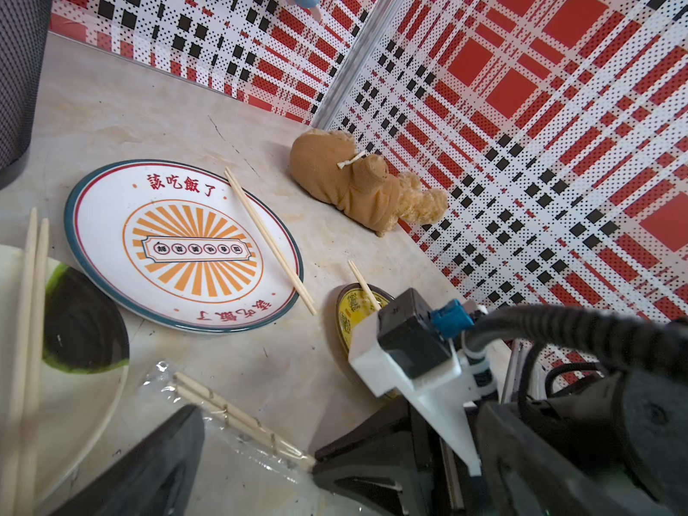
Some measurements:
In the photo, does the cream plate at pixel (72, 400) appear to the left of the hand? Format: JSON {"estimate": true}
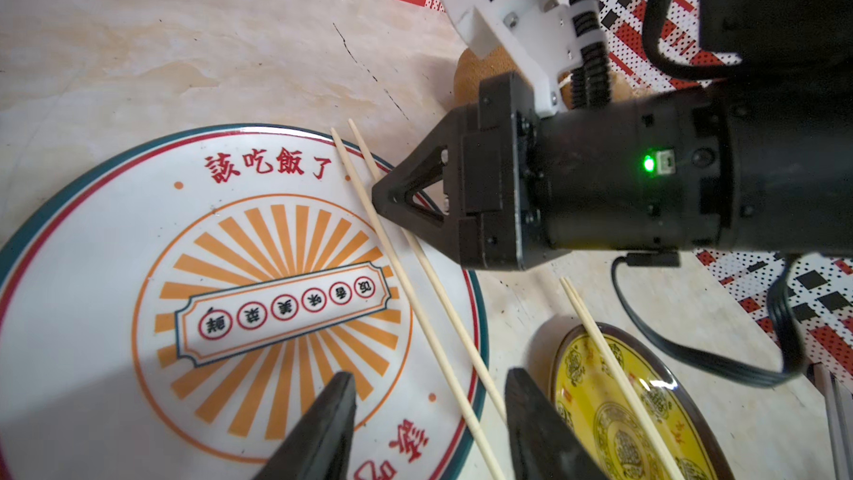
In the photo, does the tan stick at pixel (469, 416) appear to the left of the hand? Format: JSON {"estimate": false}
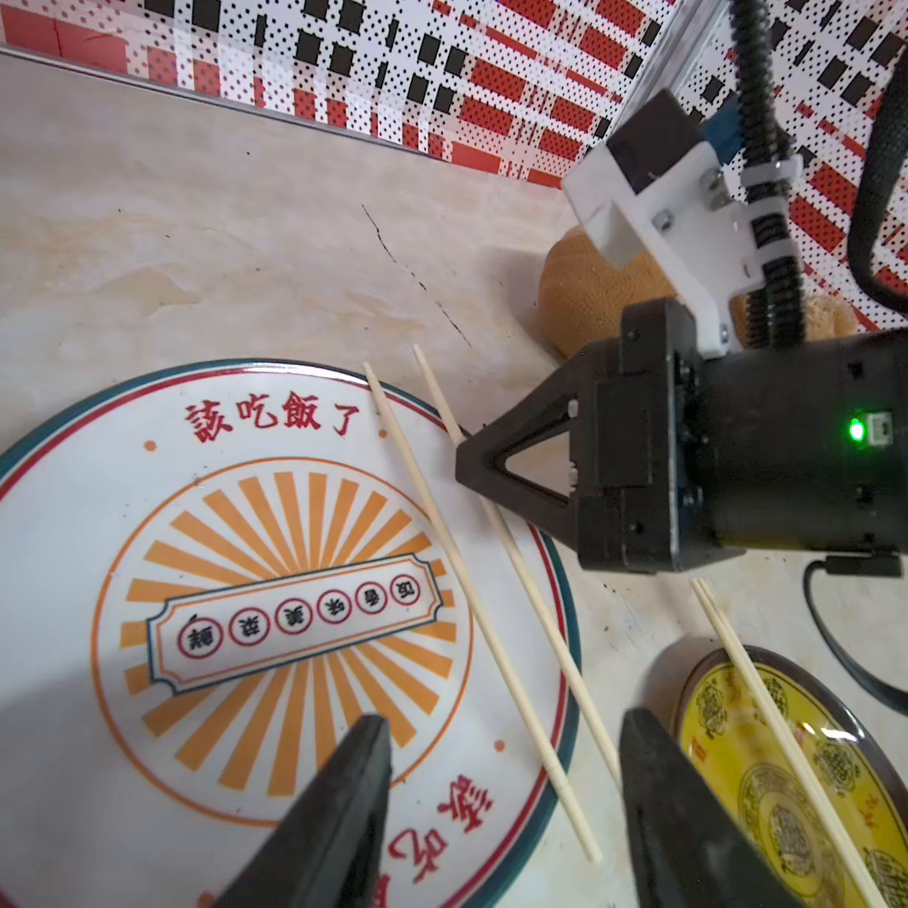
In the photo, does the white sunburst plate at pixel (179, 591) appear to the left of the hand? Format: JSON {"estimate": true}
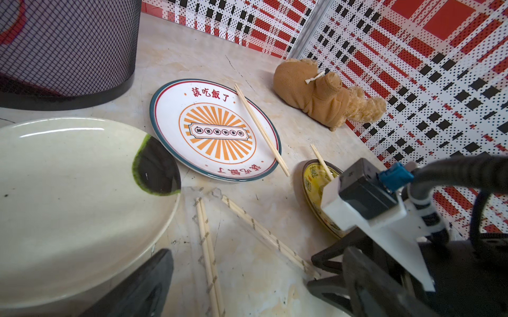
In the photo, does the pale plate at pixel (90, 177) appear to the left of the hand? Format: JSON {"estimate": true}
